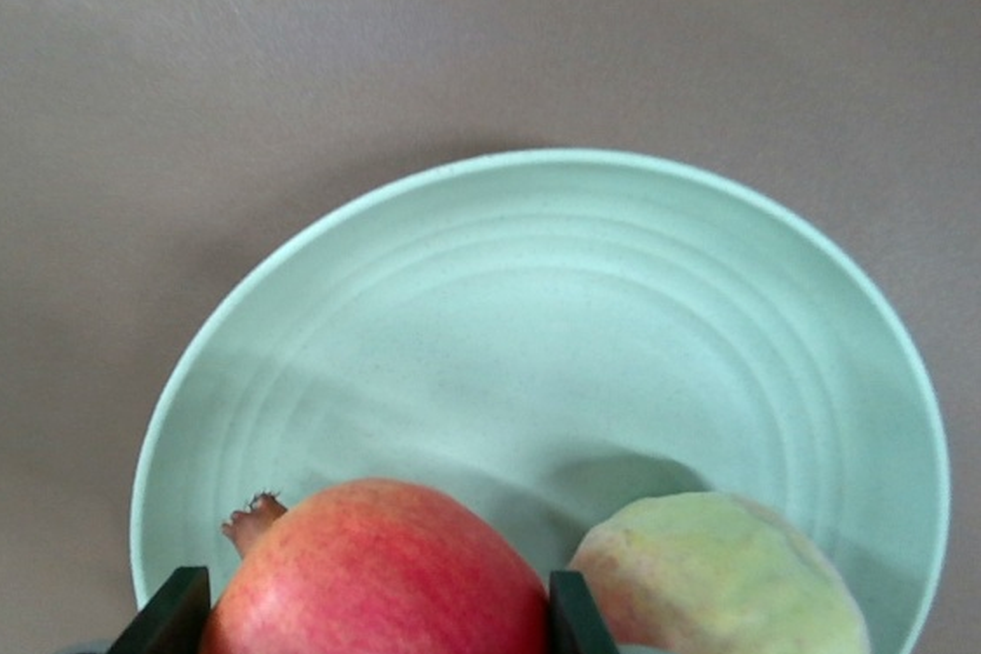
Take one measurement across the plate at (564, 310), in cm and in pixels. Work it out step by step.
Actual span ≈ 20.1 cm
Edge pixels: (185, 353), (947, 454)
Apparent span = sqrt((947 - 185)^2 + (454 - 353)^2) = 769 px
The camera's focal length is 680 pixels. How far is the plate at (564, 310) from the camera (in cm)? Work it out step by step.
Distance from the camera = focal length * actual span / apparent span = 680 * 20.1 / 769 = 17.8 cm
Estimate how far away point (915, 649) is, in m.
0.229
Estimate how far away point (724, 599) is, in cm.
15.6
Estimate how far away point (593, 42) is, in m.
0.178
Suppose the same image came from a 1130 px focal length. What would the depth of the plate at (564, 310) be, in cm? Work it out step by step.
Distance from the camera = focal length * actual span / apparent span = 1130 * 20.1 / 769 = 29.5 cm
